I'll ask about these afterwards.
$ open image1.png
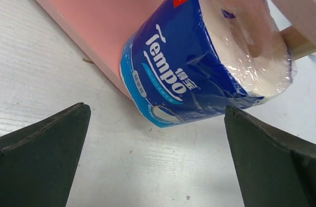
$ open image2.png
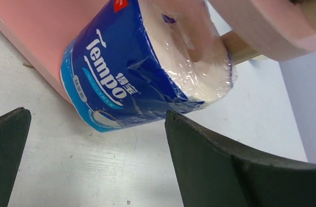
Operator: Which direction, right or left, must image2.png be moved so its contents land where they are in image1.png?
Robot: right
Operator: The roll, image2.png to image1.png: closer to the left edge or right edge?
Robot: right edge
